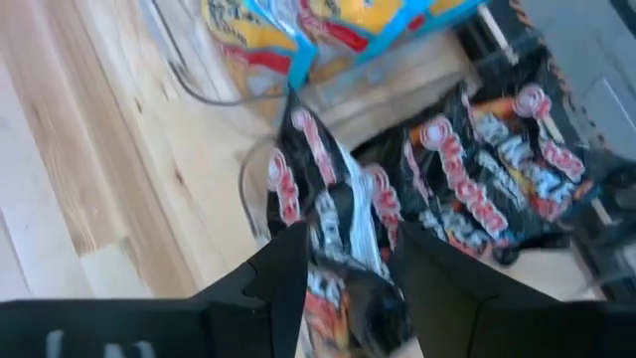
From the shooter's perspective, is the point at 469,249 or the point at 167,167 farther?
the point at 167,167

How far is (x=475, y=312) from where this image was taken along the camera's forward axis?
0.06 meters

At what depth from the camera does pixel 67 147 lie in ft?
0.93

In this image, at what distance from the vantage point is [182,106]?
29.9 cm

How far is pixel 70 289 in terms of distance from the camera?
10.36 inches

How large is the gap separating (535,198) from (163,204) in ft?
0.98

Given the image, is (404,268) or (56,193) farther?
(56,193)

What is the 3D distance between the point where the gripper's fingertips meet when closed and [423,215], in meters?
0.11

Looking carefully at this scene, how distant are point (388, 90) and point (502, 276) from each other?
27.4 centimetres

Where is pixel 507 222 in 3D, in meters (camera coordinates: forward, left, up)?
(0.216, -0.123, -0.028)

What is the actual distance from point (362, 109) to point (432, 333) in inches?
10.18

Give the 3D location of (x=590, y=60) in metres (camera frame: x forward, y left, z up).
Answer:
(0.225, -0.188, 0.087)

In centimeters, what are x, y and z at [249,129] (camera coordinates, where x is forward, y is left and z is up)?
(30.0, 7.3, 4.8)

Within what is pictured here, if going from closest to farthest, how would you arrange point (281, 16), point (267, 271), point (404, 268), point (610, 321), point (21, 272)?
point (610, 321), point (267, 271), point (404, 268), point (281, 16), point (21, 272)

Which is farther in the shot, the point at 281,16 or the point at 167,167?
the point at 167,167

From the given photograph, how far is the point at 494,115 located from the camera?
0.25 m

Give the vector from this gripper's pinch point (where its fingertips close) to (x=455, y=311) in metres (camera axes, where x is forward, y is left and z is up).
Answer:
(-0.044, -0.016, -0.008)

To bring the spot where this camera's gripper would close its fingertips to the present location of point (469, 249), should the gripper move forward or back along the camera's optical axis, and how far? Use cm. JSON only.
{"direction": "forward", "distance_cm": 12.0}

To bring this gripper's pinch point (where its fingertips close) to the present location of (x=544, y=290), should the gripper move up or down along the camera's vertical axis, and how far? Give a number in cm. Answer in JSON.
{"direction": "down", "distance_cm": 8.4}

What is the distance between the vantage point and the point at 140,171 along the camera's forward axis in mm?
286

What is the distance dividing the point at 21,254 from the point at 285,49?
279mm

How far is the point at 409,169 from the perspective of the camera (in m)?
0.21

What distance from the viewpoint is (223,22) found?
0.22 m

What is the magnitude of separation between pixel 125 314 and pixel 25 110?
14.54 inches

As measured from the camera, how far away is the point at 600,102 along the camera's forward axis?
0.22m

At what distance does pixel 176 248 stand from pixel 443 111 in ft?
0.81

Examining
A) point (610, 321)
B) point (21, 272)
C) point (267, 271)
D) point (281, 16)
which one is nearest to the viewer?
point (610, 321)
